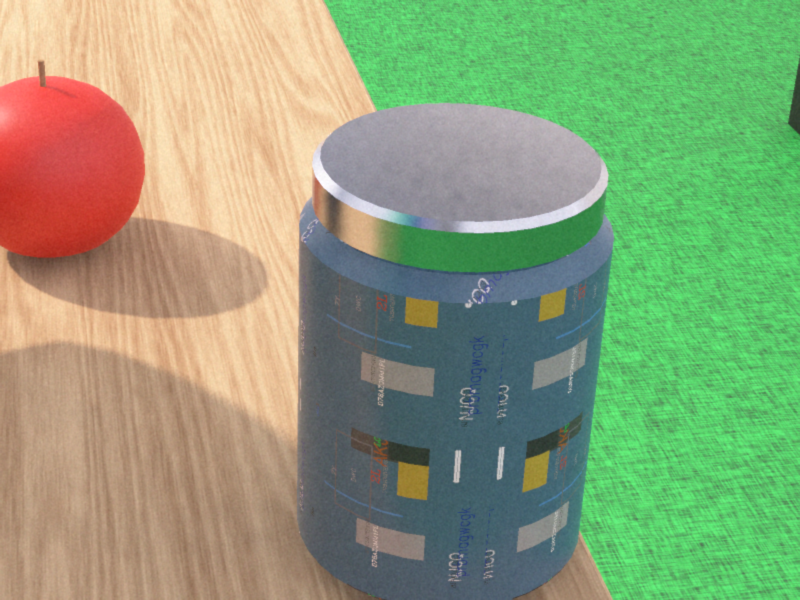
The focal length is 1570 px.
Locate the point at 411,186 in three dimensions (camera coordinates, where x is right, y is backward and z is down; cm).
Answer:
(0.3, -40.1, -2.9)

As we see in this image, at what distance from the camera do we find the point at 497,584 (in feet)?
1.439

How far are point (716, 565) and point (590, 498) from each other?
17.3 cm

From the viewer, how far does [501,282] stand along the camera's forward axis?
0.393m

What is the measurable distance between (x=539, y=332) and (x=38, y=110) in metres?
0.262

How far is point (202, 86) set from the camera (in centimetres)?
77.9

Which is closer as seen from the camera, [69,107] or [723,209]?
[69,107]

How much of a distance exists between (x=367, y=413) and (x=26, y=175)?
22.1cm

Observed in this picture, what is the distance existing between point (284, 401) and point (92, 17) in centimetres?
39.3

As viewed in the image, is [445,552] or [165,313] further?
[165,313]

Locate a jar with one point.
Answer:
[448,349]

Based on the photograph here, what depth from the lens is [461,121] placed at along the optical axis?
0.439 m

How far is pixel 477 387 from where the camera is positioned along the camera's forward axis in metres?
0.403

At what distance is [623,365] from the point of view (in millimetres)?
2099

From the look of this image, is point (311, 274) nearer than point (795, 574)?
Yes

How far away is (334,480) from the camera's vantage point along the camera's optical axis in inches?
17.08

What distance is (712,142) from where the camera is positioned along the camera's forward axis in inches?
108.33

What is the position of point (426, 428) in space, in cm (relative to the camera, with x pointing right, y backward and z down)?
(0.7, -41.0, 3.4)
